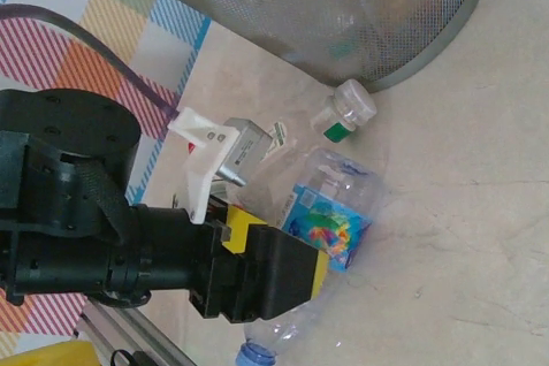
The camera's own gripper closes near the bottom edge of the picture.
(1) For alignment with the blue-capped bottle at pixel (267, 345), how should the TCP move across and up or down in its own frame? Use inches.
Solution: left by 1.8 inches, then down by 8.9 inches
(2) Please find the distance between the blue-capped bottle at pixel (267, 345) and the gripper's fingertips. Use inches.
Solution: 12.8 inches
